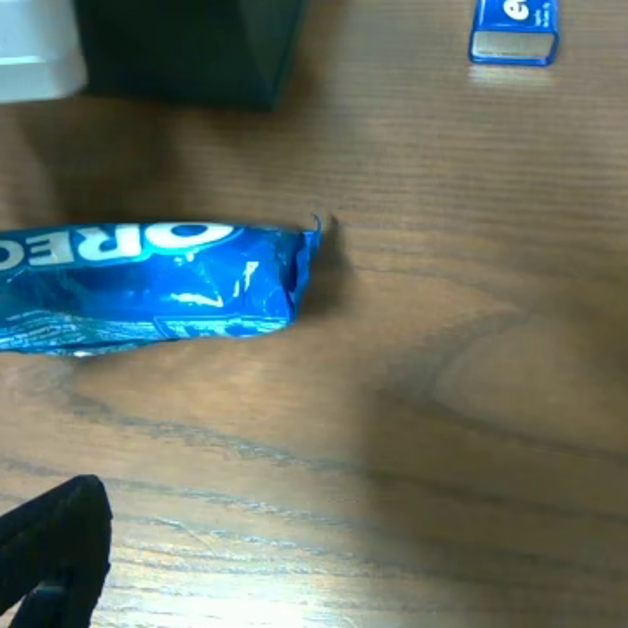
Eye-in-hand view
[request] Does the small blue packet at pixel (x=513, y=37) appear on the right-hand side relative to the gripper?
A) Yes
B) No
[reply] A)
[request] to point at the blue snack packet at pixel (x=84, y=288) how must the gripper move in left right and up down
A) 9.5 centimetres left, 0.2 centimetres up
B) 9.5 centimetres right, 0.2 centimetres up
[reply] A)
[request] i need the depth for the blue snack packet at pixel (x=84, y=288)
A) 37.8 centimetres
B) 18.3 centimetres
C) 78.0 centimetres
[reply] B)
[request] How far in the gripper's pointing direction does the small blue packet at pixel (x=513, y=37) lie beyond the fingertips?
A) 14.1 centimetres
B) 20.8 centimetres
[reply] B)
[request] In the end effector frame, what up/down move lines me up with the small blue packet at pixel (x=513, y=37)?
A) 7.8 centimetres up
B) 7.8 centimetres down
[reply] A)
